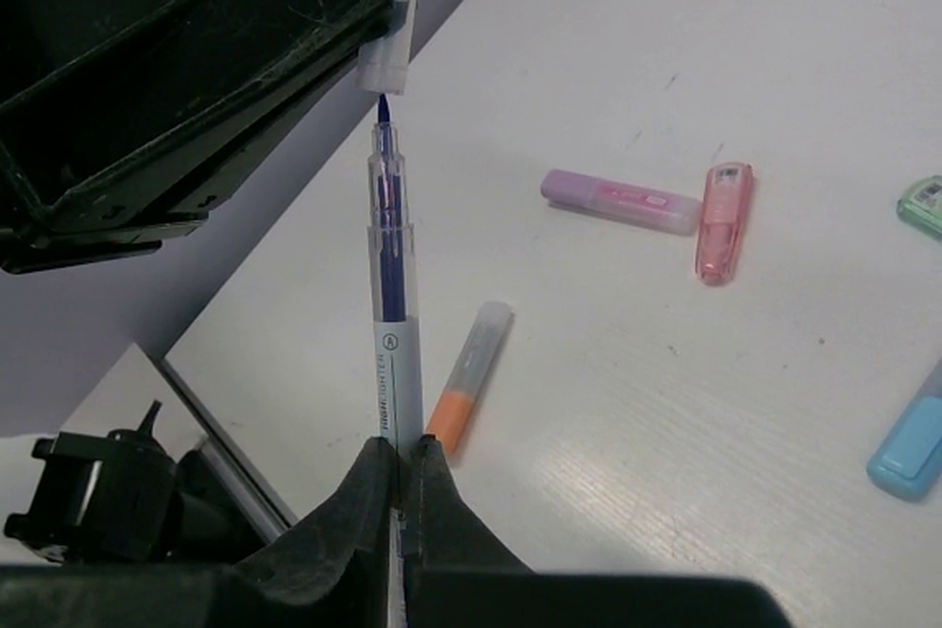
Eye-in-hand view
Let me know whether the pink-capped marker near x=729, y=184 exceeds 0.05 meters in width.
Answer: No
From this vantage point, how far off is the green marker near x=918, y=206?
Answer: 0.340 meters
